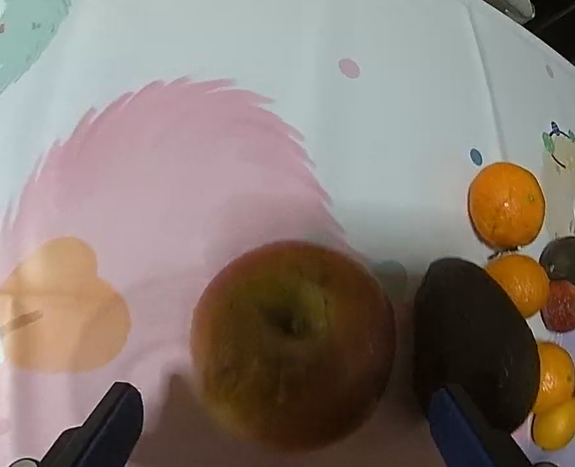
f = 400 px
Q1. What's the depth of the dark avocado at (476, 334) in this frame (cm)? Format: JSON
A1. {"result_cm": 13.4}

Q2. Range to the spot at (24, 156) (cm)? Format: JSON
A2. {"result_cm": 13.1}

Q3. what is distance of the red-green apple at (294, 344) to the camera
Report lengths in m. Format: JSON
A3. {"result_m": 0.098}

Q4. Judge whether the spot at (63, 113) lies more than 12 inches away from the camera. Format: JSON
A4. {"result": false}

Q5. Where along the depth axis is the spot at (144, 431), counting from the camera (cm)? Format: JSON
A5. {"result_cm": 12.7}

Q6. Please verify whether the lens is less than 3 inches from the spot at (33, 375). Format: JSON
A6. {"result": false}

